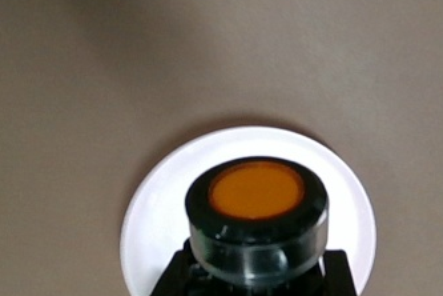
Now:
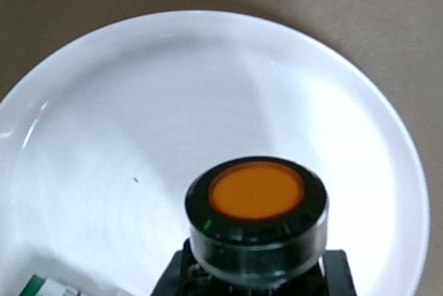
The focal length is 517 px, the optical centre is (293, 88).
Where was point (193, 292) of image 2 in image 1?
on the gripper
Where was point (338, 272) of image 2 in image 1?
on the gripper
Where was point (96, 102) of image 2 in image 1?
[181, 180]
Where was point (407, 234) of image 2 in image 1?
[363, 226]
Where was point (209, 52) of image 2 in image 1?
[238, 145]
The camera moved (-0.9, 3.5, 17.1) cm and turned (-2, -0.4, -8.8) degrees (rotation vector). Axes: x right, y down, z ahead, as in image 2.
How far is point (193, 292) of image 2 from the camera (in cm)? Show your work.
Match in image 1: it moves with the camera, so can't triangulate
Estimated depth ≈ 13.1 cm
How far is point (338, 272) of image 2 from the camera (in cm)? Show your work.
Match in image 1: it moves with the camera, so can't triangulate
Estimated depth ≈ 14.2 cm
